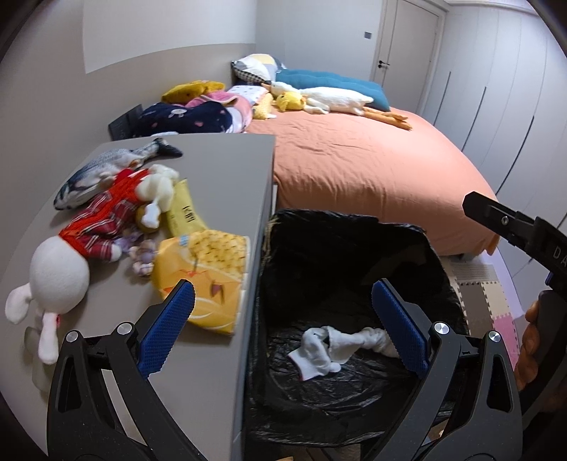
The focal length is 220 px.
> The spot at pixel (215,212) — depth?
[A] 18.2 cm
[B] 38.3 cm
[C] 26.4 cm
C
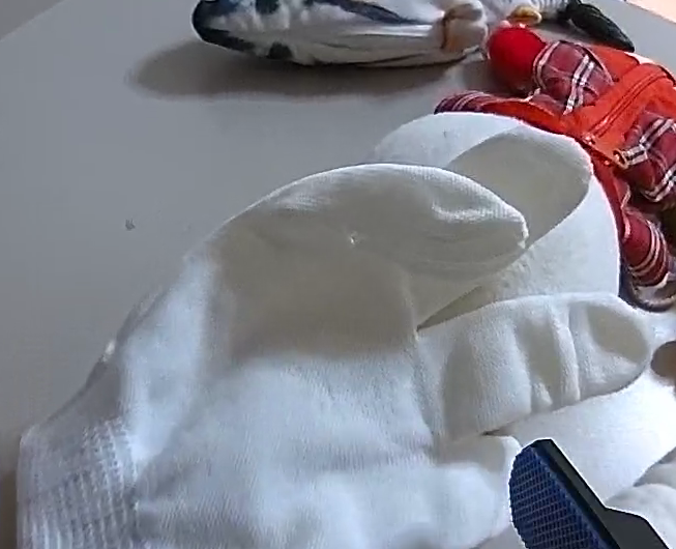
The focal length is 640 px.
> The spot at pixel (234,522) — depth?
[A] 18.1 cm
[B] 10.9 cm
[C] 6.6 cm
B
